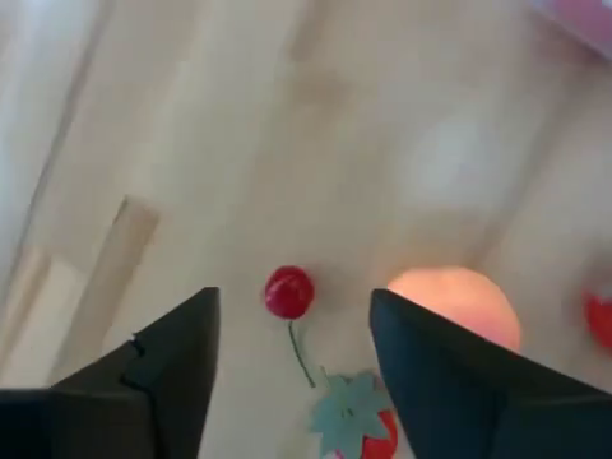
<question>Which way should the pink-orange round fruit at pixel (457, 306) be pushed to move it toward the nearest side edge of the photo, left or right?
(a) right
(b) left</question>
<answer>a</answer>
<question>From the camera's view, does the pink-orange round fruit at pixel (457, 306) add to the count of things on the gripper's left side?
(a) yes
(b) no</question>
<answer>b</answer>
